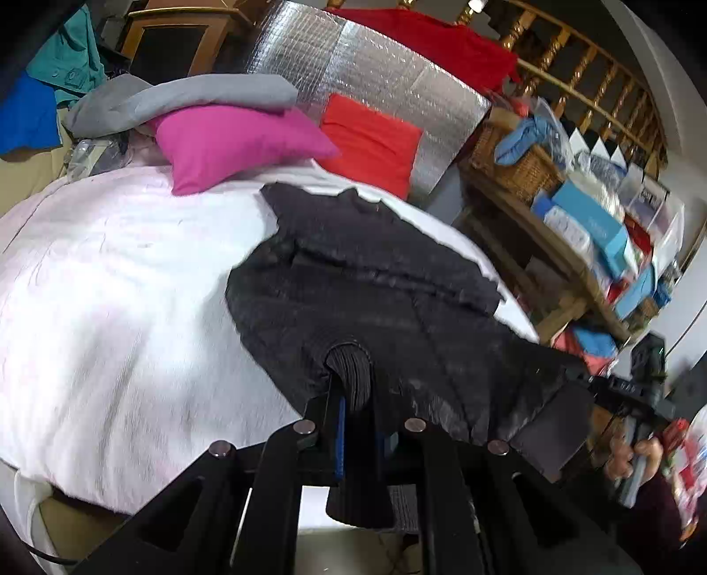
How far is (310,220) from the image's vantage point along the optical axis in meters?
0.39

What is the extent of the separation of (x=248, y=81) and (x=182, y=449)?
65.3 cm

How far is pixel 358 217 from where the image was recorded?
1.576ft

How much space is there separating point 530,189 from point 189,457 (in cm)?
110.6

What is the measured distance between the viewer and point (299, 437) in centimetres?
7.3

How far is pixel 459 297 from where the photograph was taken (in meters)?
0.47

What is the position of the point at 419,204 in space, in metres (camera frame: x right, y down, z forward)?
(0.322, -0.483, 1.233)

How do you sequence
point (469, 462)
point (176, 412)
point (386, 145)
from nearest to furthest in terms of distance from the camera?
point (469, 462) → point (176, 412) → point (386, 145)

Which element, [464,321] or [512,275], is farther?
[512,275]

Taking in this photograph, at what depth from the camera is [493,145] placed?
2.595ft

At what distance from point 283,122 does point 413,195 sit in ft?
2.84

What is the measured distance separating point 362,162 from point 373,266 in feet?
2.11

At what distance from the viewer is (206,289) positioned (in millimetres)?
274

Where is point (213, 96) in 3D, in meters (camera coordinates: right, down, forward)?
(-0.268, -0.395, 0.352)

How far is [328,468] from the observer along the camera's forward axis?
66 millimetres

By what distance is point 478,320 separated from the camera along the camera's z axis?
46.1 cm

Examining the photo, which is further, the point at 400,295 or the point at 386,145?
the point at 386,145
